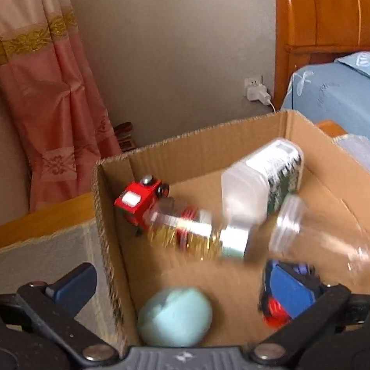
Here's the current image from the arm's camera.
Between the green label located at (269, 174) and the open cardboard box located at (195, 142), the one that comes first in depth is the green label.
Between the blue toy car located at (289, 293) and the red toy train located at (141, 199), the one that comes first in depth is the blue toy car.
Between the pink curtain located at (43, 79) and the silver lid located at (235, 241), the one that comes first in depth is the silver lid.
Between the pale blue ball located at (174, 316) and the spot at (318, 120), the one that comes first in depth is the pale blue ball located at (174, 316).
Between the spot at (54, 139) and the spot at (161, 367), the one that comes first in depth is the spot at (161, 367).
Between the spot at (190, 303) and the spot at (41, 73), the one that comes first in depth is the spot at (190, 303).
